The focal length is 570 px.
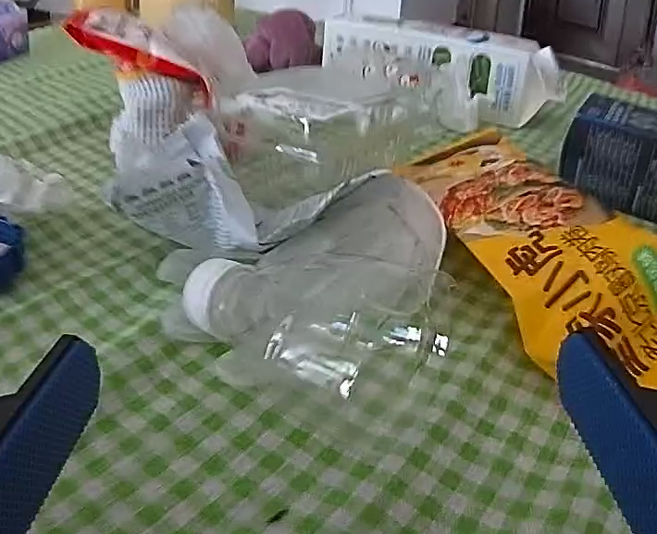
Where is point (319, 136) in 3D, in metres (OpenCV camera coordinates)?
(-0.005, -0.066, 0.286)

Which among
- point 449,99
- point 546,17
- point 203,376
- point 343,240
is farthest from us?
point 546,17

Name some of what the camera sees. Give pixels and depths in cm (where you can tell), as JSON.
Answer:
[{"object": "white carton", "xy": [426, 53]}, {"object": "clear plastic bottle", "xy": [323, 300]}, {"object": "red snack bag", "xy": [135, 49], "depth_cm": 32.0}, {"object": "dark blue carton", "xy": [653, 162], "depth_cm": 32.7}, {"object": "silver wrapper", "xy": [185, 180], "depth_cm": 25.1}, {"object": "yellow snack bag", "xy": [573, 254], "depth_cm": 21.8}]

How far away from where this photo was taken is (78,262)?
271mm

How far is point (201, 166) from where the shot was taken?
25.4 cm

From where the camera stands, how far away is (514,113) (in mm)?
474

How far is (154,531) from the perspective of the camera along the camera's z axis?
6.25 inches

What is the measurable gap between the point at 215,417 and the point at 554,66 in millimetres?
423

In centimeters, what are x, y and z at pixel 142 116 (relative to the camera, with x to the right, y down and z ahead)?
(-11.9, -9.3, 33.8)

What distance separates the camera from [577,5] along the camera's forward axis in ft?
13.65

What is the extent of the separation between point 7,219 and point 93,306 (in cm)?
7.4

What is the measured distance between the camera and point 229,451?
19.0 cm

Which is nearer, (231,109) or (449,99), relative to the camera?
(231,109)

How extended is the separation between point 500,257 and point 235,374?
121mm

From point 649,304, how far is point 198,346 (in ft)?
0.60

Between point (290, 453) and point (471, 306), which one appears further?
point (471, 306)

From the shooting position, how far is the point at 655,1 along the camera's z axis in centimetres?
374.8

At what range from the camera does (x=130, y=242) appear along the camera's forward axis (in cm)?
29.3
